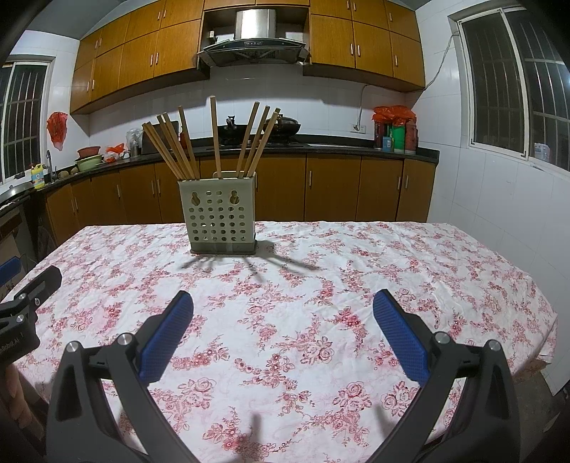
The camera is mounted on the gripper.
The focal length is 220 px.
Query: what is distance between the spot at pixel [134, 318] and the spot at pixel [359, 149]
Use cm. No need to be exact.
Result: 167 cm
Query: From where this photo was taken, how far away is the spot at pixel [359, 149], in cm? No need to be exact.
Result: 151 cm
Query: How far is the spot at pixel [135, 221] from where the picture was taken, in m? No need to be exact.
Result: 1.57 m
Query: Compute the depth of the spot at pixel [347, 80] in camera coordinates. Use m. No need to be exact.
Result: 1.71 m
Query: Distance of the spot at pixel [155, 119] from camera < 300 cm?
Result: yes
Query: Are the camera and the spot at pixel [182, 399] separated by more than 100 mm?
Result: yes
